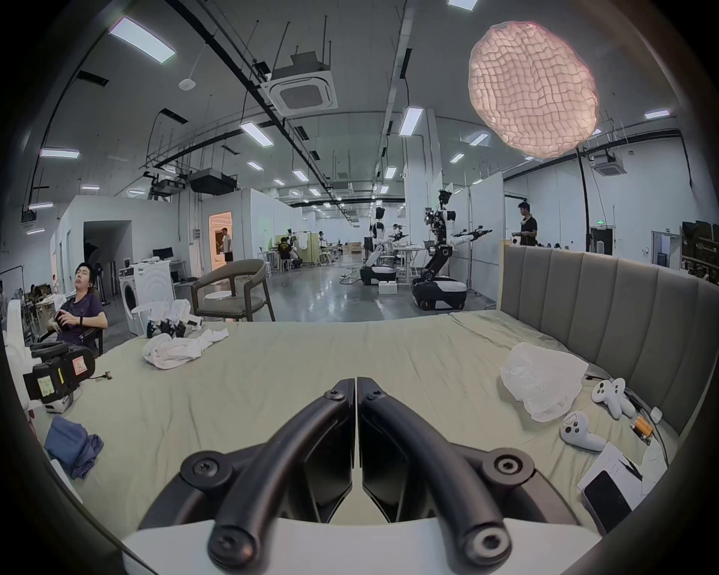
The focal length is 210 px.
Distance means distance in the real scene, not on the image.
Length of the straight line joining the spot at (431, 159) and the spot at (308, 375)? Reply in plain English.
The Euclidean distance from the spot at (431, 159) to the spot at (308, 375) measures 6.54 meters.
Length of the straight line joining the spot at (236, 266) and the spot at (498, 159)? Reply in plain English.
The Euclidean distance from the spot at (236, 266) to the spot at (498, 159) measures 9.01 meters.
Length of the straight line joining the spot at (493, 423) and the spot at (288, 275)? Reply in plain English.
The Euclidean distance from the spot at (493, 423) to the spot at (288, 275) measures 6.30 meters.
Compare the depth of the spot at (493, 423) and the spot at (498, 159); which is closer to the camera? Reply in plain English.
Looking at the spot at (493, 423) and the spot at (498, 159), the camera sits closer to the spot at (493, 423).
Does the camera see the spot at (290, 236) at a greater distance than the spot at (236, 266)?
yes
Compute the depth of the spot at (308, 375) in camera coordinates. Reply in plain English.
As far as I can tell, the spot at (308, 375) is 0.58 meters from the camera.
Less than 8 meters between the lens and the spot at (288, 275)?
yes
What's the camera depth reading for the spot at (431, 159)? Reply in plain English.
The scene depth at the spot at (431, 159) is 5.25 meters.
